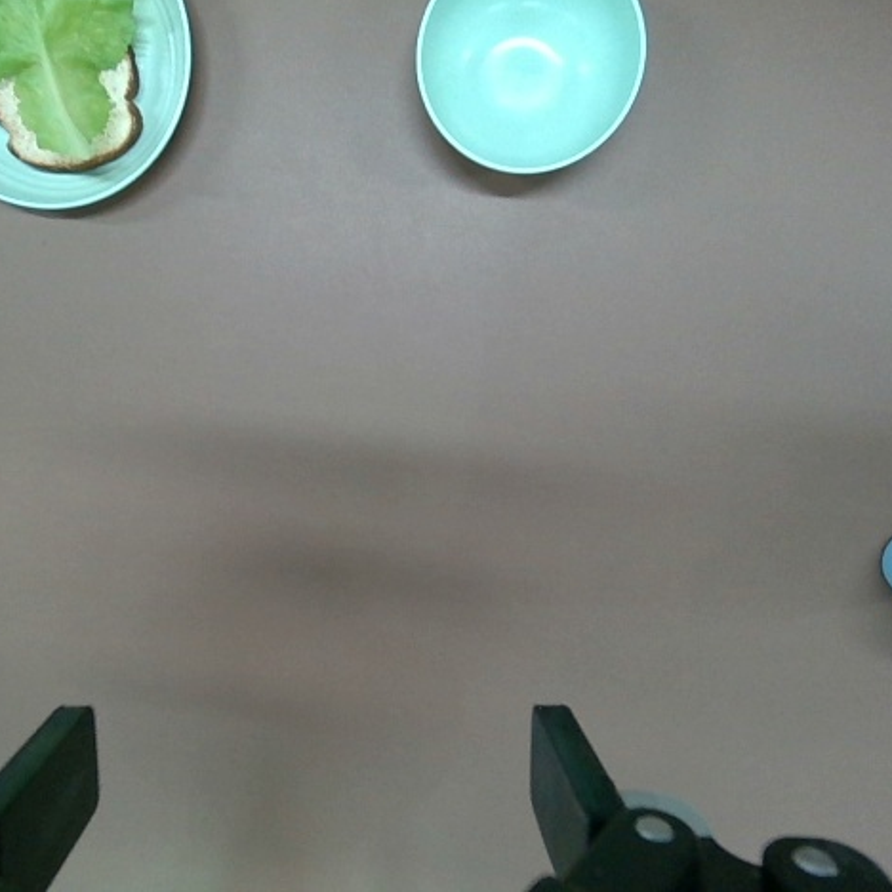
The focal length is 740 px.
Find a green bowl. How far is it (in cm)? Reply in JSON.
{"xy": [528, 61], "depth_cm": 47.7}
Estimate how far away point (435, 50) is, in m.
0.46
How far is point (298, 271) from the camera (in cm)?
51.8
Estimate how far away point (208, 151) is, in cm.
50.5
